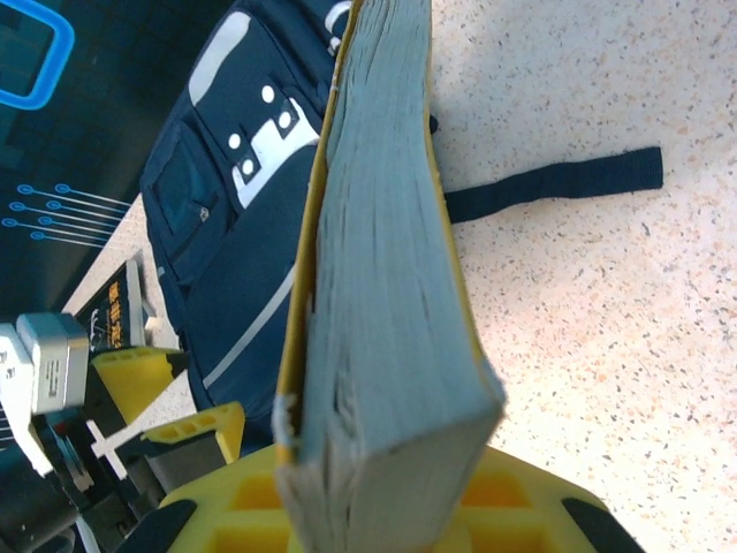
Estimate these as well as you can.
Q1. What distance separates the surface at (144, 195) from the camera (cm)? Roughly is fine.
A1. The surface at (144, 195) sits about 52 cm away.

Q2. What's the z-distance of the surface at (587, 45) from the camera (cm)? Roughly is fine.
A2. I'd say 29 cm.

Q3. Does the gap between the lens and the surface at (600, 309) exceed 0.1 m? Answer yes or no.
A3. Yes

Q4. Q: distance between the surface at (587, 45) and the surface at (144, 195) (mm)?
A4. They're about 464 mm apart.

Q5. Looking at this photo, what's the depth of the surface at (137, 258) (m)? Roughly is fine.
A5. I'd say 0.65 m.

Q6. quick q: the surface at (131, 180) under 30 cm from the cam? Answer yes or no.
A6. No

